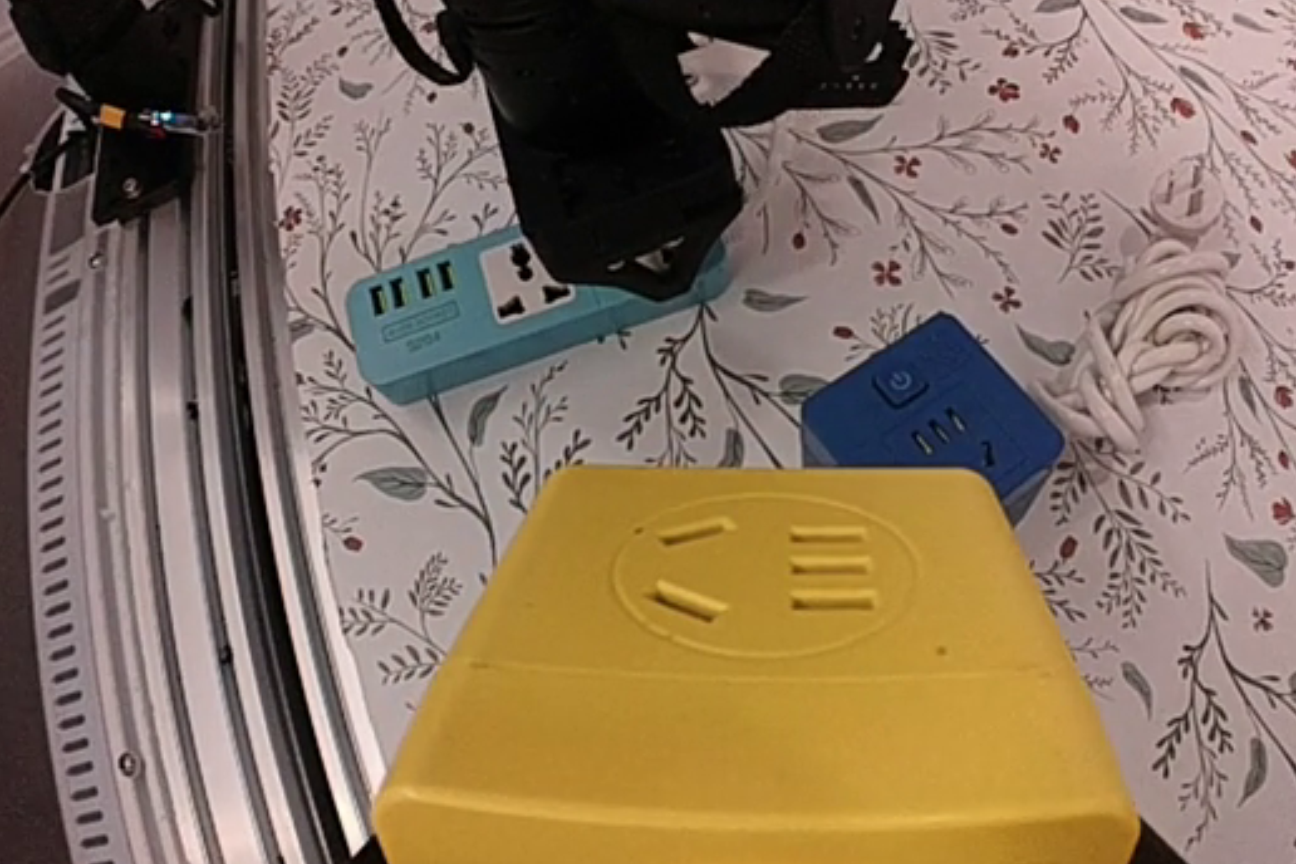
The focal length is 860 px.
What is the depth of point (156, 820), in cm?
26.0
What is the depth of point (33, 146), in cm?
43.9
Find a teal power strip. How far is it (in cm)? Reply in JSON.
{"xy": [468, 312], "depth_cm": 33.7}
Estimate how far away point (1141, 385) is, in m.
0.310
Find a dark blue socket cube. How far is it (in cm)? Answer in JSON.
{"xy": [930, 400], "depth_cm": 24.8}
